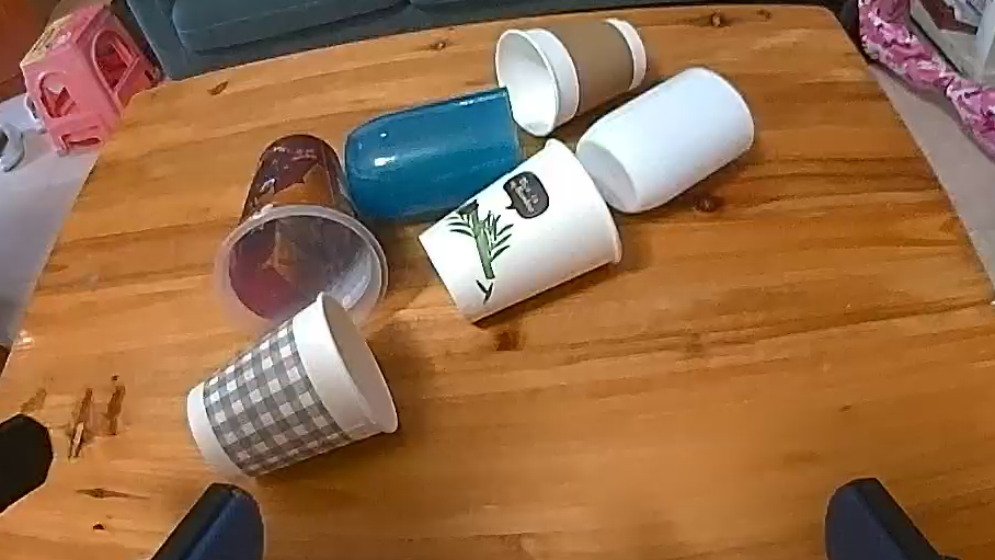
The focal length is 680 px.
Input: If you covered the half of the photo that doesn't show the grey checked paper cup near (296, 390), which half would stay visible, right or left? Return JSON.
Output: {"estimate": "left"}
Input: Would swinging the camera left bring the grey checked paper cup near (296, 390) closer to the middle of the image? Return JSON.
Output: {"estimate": "yes"}
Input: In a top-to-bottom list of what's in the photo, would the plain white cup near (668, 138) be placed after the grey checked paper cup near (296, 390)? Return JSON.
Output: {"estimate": "no"}
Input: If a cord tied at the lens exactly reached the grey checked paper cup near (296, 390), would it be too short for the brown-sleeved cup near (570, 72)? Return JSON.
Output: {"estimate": "yes"}
